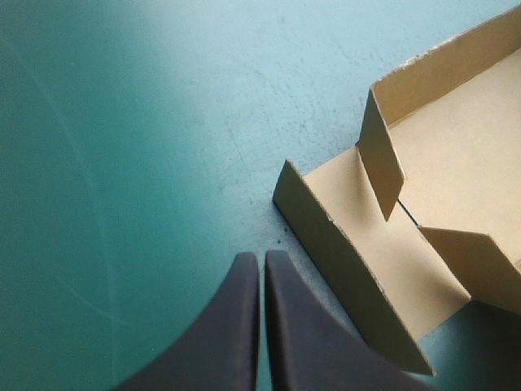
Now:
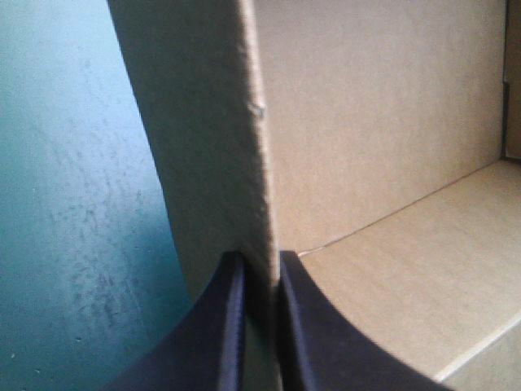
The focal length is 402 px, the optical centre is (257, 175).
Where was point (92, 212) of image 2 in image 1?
[303, 125]
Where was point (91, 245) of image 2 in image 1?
[306, 148]
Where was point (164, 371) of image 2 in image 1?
on the gripper
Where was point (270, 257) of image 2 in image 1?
moved
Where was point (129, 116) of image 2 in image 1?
[318, 53]
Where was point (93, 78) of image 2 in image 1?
[288, 29]
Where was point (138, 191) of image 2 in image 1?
[334, 108]
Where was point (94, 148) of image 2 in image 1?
[297, 80]
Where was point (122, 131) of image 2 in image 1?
[315, 65]
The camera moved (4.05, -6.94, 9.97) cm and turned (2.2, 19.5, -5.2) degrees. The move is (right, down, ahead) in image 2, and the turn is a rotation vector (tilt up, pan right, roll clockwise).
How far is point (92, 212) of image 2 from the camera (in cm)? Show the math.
Match in image 1: (303, 125)
Lens distortion: small
Corrected for the turn = (303, 125) rotated by (-2.2, -19.5, 5.2) degrees = (168, 138)
Shift in x = 168 − 92 = 76 px
Pixels from centre = 168 − 257 = -89 px
Depth = (focal length × move right − pixels from centre × move ahead) / shift = (402 × 4.05 − (-89) × 9.97) / 76 = (1628.1 − (-887.33)) / 76 = 2515.43 / 76 = 33.1 cm
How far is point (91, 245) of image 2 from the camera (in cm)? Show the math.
Match in image 1: (306, 148)
Lens distortion: small
Corrected for the turn = (306, 148) rotated by (-2.2, -19.5, 5.2) degrees = (169, 162)
Shift in y = 162 − 245 = -83 px
Pixels from centre = 162 − 175 = -13 px
Depth = (focal length × move down − pixels from centre × move ahead) / shift = (402 × (-6.94) − (-13) × 9.97) / (-83) = (-2789.88 − (-129.61)) / (-83) = -2660.27 / (-83) = 32.1 cm
